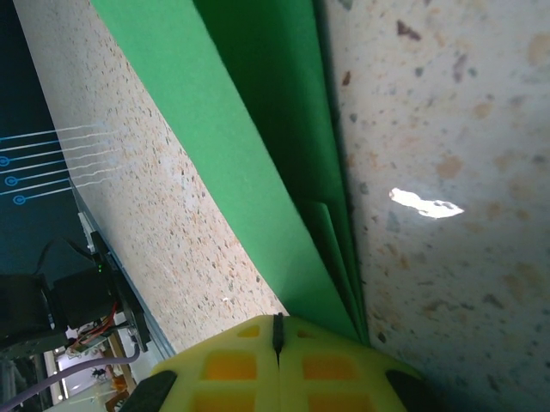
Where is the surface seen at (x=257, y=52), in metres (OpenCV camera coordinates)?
(-0.003, -0.029, 0.062)

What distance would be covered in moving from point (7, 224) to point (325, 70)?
73.8cm

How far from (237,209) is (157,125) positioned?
70 mm

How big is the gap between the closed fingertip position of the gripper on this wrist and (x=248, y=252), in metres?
0.024

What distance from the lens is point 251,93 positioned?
6.6cm

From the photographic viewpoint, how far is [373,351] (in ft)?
0.226

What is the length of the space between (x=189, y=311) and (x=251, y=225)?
123mm

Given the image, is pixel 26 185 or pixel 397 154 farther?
pixel 26 185

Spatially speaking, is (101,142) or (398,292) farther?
(101,142)

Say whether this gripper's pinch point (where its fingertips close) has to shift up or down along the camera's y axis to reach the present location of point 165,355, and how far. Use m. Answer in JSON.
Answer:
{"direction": "down", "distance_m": 0.105}

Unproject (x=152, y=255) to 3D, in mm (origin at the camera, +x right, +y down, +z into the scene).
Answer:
(-83, 31, 224)

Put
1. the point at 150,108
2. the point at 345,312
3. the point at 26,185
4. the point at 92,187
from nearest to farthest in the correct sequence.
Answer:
1. the point at 345,312
2. the point at 150,108
3. the point at 92,187
4. the point at 26,185

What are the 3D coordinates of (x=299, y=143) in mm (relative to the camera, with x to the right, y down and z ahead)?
(4, -12, 64)

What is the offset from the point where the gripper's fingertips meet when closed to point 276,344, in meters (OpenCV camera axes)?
(-0.001, -0.006, -0.021)

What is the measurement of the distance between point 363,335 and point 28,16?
49.1cm

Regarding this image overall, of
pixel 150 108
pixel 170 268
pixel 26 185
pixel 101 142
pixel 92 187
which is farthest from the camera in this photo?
pixel 26 185

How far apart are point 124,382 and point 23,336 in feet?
4.573

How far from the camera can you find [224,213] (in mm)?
97

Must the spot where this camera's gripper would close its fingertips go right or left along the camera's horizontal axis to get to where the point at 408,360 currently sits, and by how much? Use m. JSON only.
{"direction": "right", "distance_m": 0.024}

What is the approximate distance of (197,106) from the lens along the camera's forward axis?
8.0 cm

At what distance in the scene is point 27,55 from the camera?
537 mm

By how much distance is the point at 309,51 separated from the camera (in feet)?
0.182

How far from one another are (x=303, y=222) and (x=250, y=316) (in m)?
0.063

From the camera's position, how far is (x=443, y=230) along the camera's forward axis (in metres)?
0.049

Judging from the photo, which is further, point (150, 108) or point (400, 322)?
point (150, 108)

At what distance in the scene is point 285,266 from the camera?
82mm

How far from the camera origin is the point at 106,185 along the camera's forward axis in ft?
0.966
